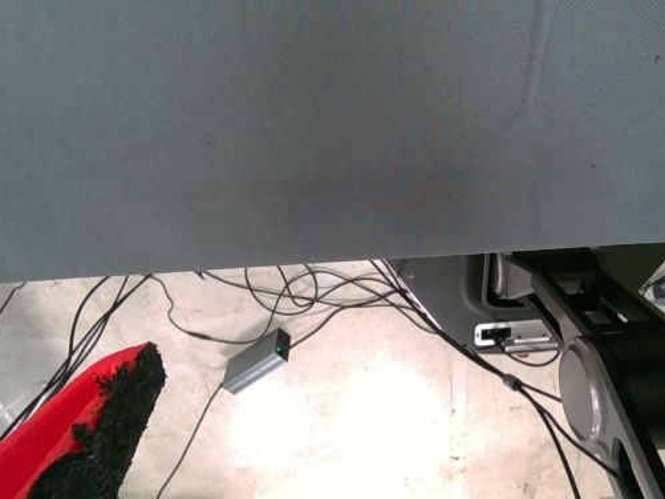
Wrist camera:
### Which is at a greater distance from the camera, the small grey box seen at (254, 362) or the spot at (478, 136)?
The small grey box seen at (254, 362)

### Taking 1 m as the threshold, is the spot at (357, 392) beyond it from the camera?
Yep

